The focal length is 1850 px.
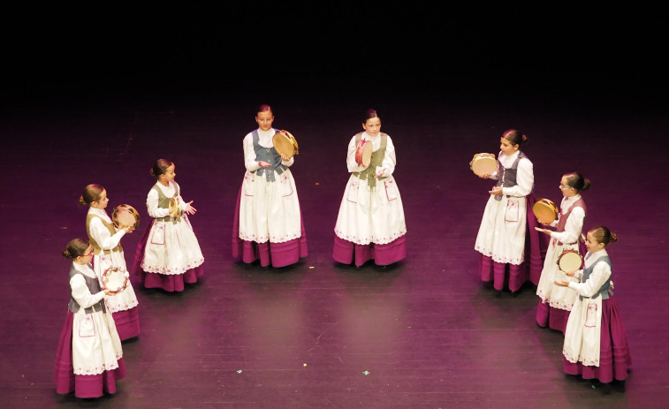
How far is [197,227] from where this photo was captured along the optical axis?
16.0 meters

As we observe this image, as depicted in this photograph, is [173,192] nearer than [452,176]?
Yes

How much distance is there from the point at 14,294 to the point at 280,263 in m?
2.11

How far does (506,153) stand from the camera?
13.3m

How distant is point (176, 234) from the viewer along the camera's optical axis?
44.8ft

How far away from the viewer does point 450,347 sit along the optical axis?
12.9m

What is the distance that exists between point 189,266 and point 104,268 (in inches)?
68.1

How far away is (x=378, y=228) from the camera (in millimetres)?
14398

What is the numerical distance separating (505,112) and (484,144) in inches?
51.4

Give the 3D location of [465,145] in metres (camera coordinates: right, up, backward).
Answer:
(1.31, 0.60, -18.59)

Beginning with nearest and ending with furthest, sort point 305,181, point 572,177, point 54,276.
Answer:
point 572,177 < point 54,276 < point 305,181

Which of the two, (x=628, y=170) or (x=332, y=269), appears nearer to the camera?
(x=332, y=269)

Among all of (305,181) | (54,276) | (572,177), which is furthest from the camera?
(305,181)

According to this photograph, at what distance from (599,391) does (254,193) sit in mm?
3508

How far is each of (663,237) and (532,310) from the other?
2192mm

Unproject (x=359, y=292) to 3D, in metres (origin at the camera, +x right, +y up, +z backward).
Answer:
(0.19, -0.68, -14.18)

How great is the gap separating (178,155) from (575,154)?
391cm

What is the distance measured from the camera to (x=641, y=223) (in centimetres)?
1580

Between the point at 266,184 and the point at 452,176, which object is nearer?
the point at 266,184

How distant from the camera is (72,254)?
435 inches

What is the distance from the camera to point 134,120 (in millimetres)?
19625

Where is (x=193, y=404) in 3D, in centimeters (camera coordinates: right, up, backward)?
(-90, -128, -1188)

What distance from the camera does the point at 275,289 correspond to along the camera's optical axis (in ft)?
46.8
